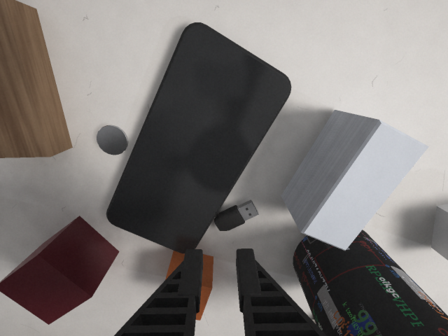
Query: Check the distance from my fingertips to the block at <349, 176>. In cm, please. Answer in JSON.
Result: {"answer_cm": 7.8}
Query: Where is the plug at <235, 215> left-right relative to the gripper fingers, and how far in cm? Answer in JSON. Count left as positive.
Result: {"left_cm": -1.2}
Query: find the forward offset of the plug at <235, 215> from the fingertips along the gripper's axis
In cm, please. Answer in JSON.
Result: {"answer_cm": 4.9}
